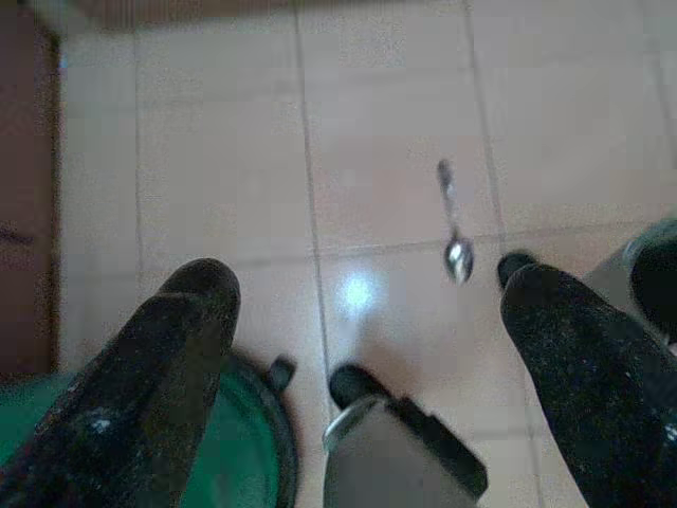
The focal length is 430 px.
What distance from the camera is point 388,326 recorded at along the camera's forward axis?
65.0cm

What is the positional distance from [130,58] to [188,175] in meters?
0.240

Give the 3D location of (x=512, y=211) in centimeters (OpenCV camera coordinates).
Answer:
(26.4, -6.6, 65.8)

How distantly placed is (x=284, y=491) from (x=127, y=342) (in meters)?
0.597

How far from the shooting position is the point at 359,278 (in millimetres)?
659

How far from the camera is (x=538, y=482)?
605 millimetres

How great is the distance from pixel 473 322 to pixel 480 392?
102 millimetres

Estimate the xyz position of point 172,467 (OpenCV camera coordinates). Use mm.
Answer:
(-27, 34, 68)

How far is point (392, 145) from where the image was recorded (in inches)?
26.67

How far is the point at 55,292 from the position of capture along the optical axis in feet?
2.225

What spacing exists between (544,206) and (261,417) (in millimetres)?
521

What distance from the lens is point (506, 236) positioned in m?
0.654

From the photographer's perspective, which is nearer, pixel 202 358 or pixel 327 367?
pixel 202 358

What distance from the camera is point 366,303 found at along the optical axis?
25.76 inches

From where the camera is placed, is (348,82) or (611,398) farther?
(348,82)

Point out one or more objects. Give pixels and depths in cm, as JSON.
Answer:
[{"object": "spoon", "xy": [452, 227], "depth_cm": 66.0}]

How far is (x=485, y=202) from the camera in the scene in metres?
0.661

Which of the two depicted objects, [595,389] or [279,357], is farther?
[279,357]
